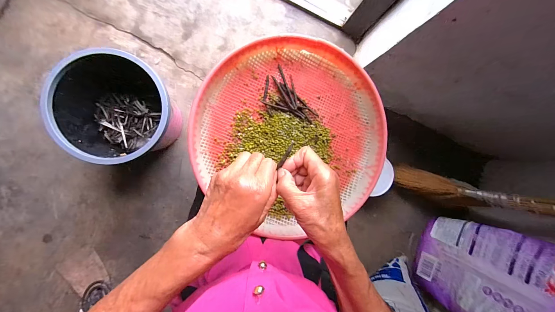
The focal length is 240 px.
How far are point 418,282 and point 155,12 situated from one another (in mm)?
1369

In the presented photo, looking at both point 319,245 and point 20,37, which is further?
point 20,37

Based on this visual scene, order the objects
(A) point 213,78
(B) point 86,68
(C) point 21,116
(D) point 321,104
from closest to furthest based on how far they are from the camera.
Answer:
(A) point 213,78 < (D) point 321,104 < (B) point 86,68 < (C) point 21,116

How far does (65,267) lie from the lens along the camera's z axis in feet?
2.45

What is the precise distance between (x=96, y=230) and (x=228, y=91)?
71.6cm

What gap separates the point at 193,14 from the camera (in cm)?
79.5

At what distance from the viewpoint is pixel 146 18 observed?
77.9 centimetres

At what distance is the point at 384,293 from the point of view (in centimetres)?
80.6

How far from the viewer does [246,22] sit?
0.80 meters

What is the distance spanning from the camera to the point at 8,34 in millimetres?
740

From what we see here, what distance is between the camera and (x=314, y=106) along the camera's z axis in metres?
0.46

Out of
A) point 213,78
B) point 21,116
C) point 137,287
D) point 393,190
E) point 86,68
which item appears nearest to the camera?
point 137,287

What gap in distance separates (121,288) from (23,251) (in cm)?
81.9

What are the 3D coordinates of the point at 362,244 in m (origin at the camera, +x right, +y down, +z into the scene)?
(0.344, 0.358, 0.952)

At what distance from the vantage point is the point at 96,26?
77.6 centimetres

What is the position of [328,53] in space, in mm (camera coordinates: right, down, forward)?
(93, -186, 429)

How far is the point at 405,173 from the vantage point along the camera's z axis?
0.89 meters

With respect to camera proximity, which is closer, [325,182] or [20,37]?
[325,182]

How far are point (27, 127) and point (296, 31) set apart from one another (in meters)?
0.92

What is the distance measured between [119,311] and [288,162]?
0.764 ft

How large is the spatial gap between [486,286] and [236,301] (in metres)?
0.92

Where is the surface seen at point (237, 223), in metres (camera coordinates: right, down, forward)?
(-0.042, 0.070, 0.245)

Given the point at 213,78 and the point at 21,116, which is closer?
the point at 213,78
